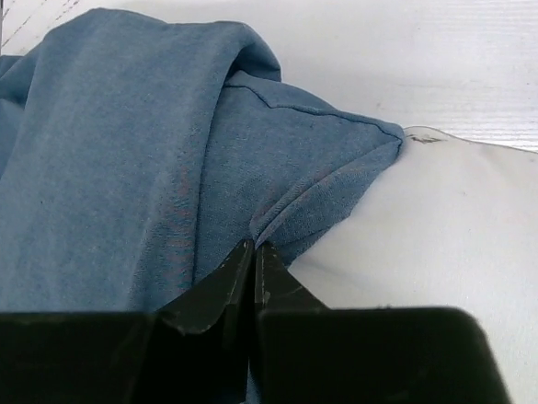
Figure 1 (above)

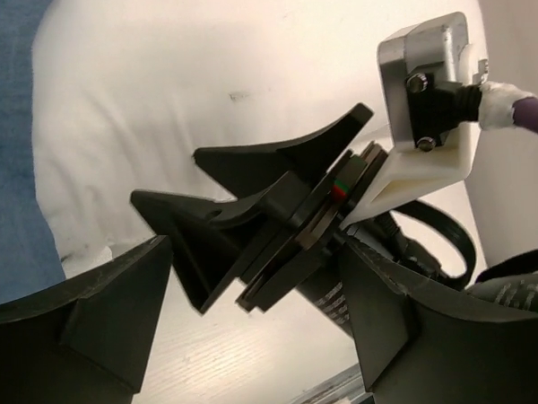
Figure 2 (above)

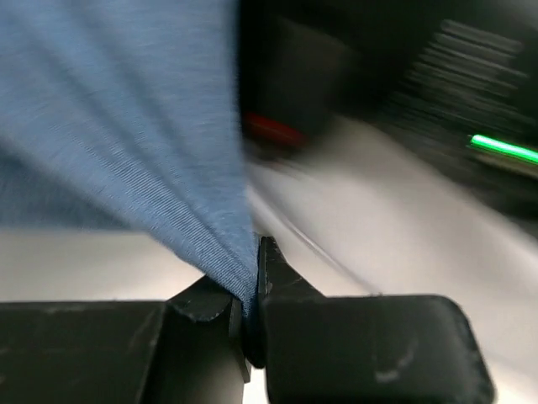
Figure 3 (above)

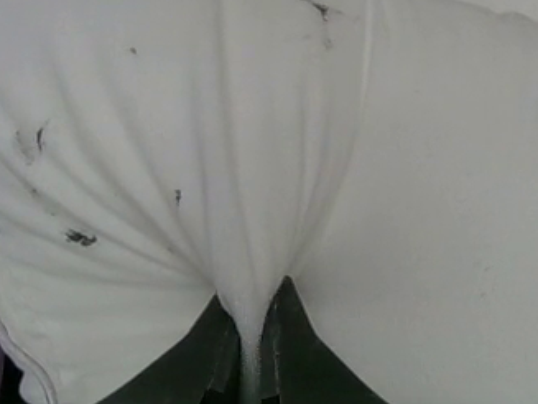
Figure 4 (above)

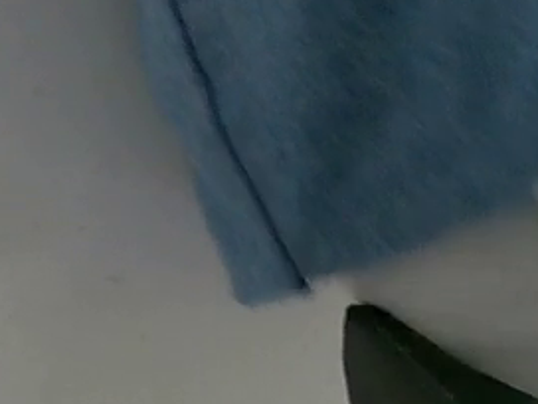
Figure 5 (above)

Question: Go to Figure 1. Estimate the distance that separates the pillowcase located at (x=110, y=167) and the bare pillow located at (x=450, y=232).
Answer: about 211 millimeters

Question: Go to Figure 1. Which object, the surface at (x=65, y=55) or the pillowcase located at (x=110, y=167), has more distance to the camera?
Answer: the surface at (x=65, y=55)

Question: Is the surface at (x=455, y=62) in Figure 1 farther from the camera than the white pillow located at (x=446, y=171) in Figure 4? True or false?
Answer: true

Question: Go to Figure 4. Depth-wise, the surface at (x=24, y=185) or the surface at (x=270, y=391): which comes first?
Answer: the surface at (x=270, y=391)

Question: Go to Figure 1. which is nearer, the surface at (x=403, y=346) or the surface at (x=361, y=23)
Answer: the surface at (x=403, y=346)

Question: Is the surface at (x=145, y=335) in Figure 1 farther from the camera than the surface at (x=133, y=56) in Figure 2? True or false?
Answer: false

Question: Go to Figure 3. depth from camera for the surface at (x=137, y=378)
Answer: about 31 millimeters

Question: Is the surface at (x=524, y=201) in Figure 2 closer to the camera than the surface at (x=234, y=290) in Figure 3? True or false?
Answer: false

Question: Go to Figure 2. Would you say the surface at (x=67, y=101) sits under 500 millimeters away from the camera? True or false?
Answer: true

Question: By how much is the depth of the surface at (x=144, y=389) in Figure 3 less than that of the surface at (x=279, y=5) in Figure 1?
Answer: 294 millimeters

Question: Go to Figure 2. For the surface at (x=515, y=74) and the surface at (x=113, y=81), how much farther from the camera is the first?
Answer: about 201 millimeters

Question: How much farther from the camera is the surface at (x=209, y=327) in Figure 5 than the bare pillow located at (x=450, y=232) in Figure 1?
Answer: 40 millimeters

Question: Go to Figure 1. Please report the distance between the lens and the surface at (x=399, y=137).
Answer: about 230 millimeters

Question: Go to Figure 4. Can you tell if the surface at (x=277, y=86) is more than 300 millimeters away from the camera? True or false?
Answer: false

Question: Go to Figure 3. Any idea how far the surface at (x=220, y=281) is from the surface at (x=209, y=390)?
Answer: about 33 millimeters

